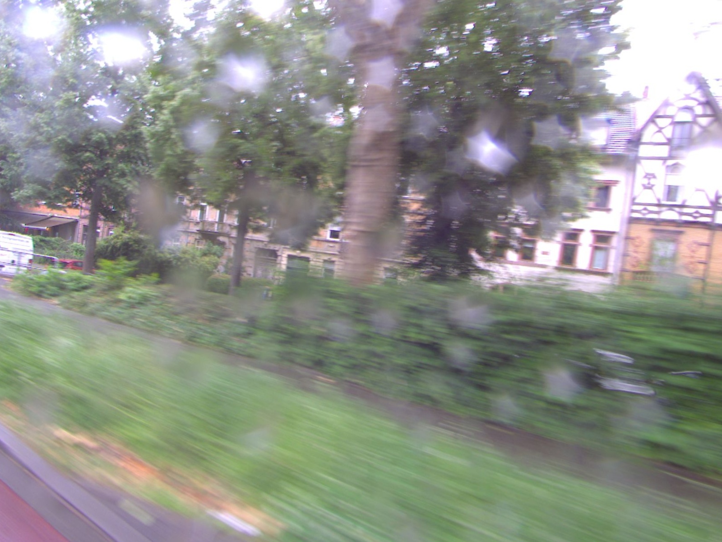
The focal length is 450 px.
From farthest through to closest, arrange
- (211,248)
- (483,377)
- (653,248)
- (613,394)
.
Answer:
(211,248), (653,248), (483,377), (613,394)

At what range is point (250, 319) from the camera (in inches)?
316

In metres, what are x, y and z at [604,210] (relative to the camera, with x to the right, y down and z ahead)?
(14.45, -3.45, 26.87)

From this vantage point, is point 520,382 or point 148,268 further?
point 148,268

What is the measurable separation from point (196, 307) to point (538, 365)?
6.34 metres

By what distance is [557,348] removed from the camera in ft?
17.2

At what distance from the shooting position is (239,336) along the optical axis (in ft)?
25.1

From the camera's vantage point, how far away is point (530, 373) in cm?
520

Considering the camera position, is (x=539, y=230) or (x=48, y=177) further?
(x=48, y=177)

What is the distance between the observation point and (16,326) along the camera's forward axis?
508 cm

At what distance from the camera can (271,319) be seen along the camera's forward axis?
6.95 metres

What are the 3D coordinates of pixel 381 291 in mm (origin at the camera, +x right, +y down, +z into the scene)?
(286, 268, 6143)

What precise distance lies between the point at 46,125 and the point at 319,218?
46.4 feet

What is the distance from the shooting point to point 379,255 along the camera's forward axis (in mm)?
6768

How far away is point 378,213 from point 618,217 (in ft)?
81.9

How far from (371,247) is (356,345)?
1434mm

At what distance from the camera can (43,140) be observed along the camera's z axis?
21.6m

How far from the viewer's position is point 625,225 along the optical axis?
26.5 meters

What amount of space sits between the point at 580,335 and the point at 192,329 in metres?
6.02

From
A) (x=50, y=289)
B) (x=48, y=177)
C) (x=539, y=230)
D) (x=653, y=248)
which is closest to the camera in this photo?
(x=50, y=289)

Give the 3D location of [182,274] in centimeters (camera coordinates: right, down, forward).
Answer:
(-1259, 24, 3116)

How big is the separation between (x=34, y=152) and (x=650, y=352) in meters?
27.6

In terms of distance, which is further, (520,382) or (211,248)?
(211,248)
